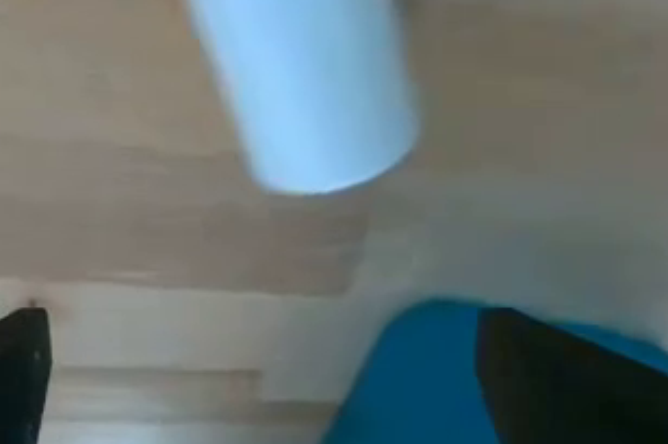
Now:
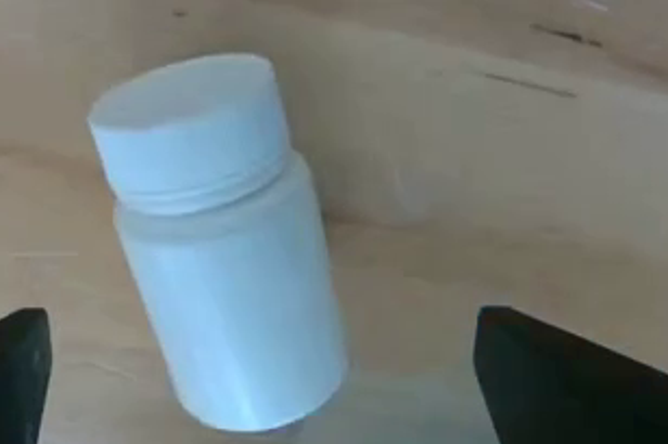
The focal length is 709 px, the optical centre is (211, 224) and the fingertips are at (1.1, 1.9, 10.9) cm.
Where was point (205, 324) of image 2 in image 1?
[272, 73]
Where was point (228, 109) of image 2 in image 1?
out of view
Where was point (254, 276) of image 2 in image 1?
[318, 16]
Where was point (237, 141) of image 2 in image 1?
out of view
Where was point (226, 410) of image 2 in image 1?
[295, 168]
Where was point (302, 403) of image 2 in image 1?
[370, 163]
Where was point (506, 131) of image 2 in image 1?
out of view
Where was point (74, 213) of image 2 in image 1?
[141, 8]
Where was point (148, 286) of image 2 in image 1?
[215, 36]
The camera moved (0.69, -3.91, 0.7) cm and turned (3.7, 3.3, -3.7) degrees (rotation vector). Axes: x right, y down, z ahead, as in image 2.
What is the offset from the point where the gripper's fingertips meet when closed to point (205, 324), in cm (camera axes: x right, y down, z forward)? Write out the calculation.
Same point in image 1: (272, 73)
Lens distortion: small
Corrected for the turn = (272, 73) rotated by (-3.7, -3.3, 3.7) degrees = (239, 124)
Parallax in y = 124 - 324 = -200 px
Pixels from centre = 124 - 224 = -100 px
Depth = (focal length * move down - pixels from centre * move ahead) / parallax = (709 * (-3.91) - (-100) * 0.7) / (-200) = (-2772.19 - (-70)) / (-200) = -2702.19 / (-200) = 13.5 cm
Right of the camera = (x - centre x) * depth / focal length = (205 - 211) * 13.5 / 709 = -0.1 cm
Down from the camera = (y - centre y) * depth / focal length = (324 - 224) * 13.5 / 709 = 1.9 cm
From the fingertips = (right, down, depth) - fingertips = (-0.1, 1.9, 13.5) - (1.1, 1.9, 10.9) = (-1.2, 0.0, 2.6) cm
Between the fingers? no
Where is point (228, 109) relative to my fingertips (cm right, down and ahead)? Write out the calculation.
Same point in image 1: out of view, so can't triangulate
Depth ≈ 11.8 cm
Right of the camera = (x - centre x) * depth / focal length = (228 - 211) * 11.8 / 709 = 0.3 cm
Down from the camera = (y - centre y) * depth / focal length = (109 - 224) * 11.8 / 709 = -1.9 cm
From the fingertips = (right, down, depth) - fingertips = (0.3, -1.9, 11.8) - (1.1, 1.9, 10.9) = (-0.8, -3.8, 0.9) cm
Between the fingers? no
